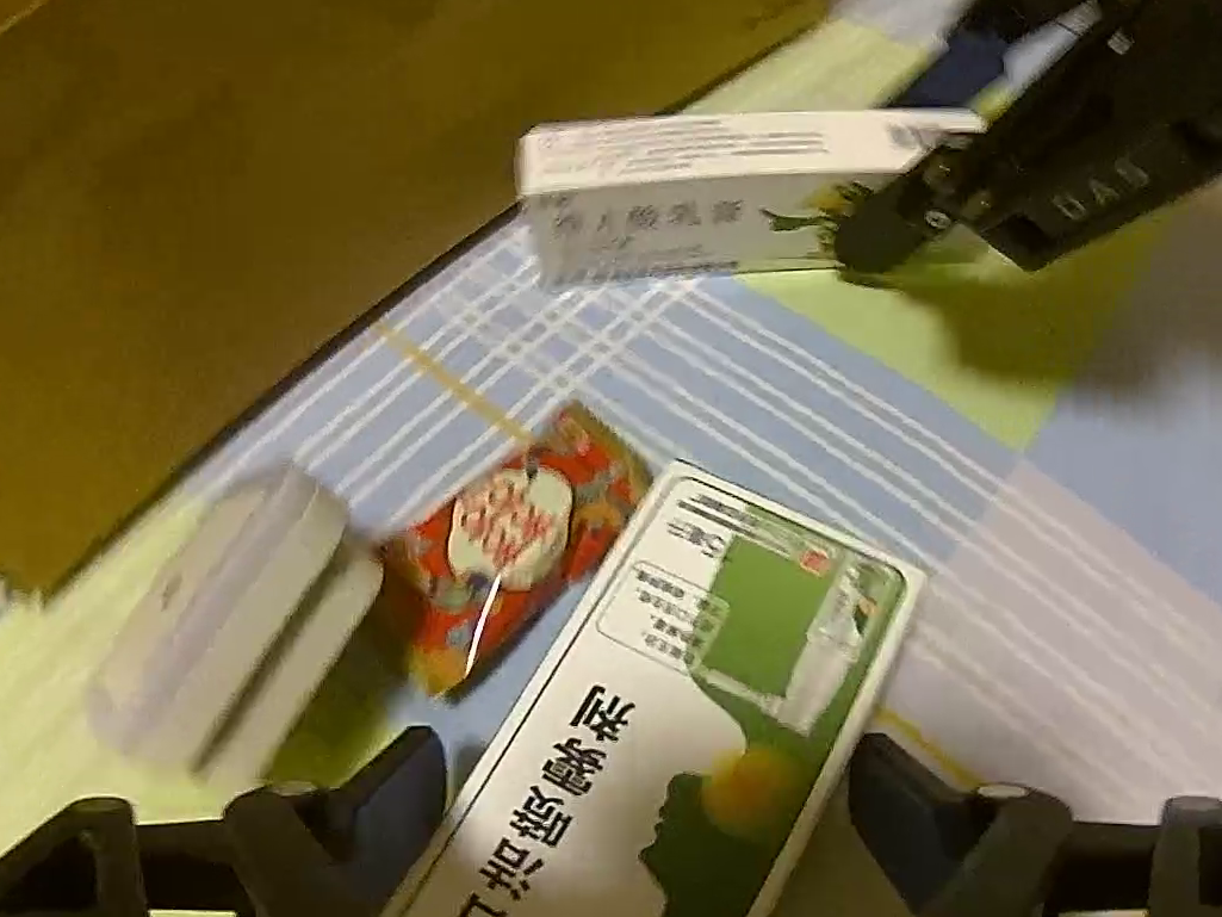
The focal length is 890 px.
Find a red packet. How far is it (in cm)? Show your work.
Position in the image: (531, 526)
Endpoints: (401, 630), (633, 454)
Size in the image = sqrt((633 - 401)**2 + (630 - 454)**2) = 291 px
True size ~ 5.9 cm
Distance = focal length * true size / size in the image = 890 * 5.9 / 291 = 18.0 cm
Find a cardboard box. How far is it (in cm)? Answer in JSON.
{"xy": [140, 117], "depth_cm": 14.0}
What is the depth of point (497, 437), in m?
0.20
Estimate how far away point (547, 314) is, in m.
0.21
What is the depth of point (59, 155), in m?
0.13
